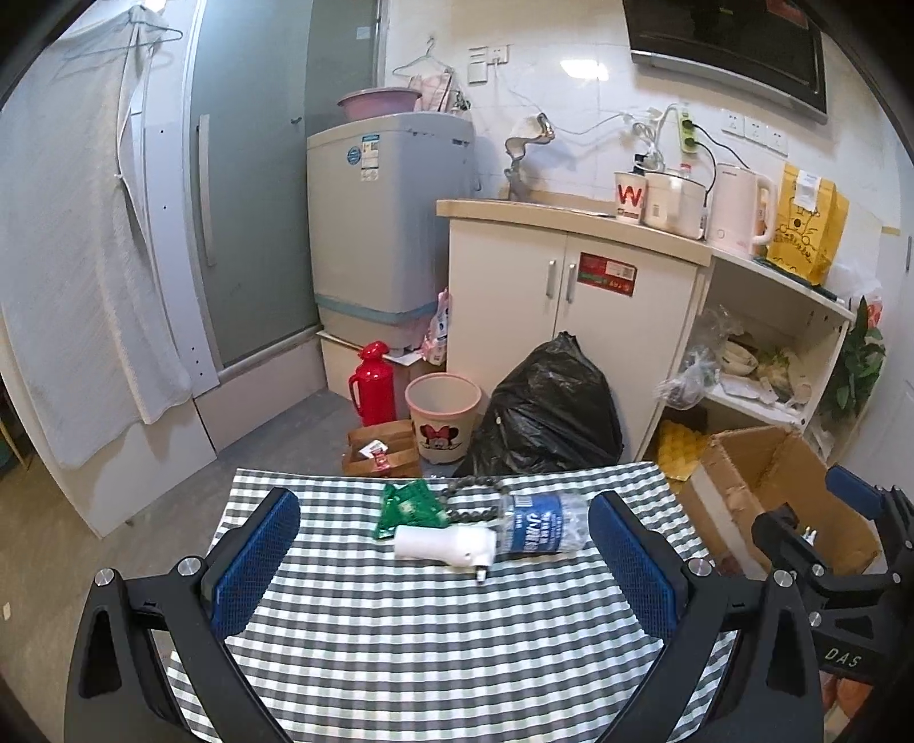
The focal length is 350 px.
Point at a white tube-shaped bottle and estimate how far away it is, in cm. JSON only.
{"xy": [443, 543], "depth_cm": 31.2}
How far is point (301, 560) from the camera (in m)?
0.314
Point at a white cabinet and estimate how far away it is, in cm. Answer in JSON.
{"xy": [572, 309], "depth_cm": 84.9}
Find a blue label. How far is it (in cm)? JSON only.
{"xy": [540, 523], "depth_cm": 30.9}
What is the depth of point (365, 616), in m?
0.270
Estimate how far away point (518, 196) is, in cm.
105.2
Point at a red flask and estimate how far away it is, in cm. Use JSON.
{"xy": [372, 383], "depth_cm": 106.4}
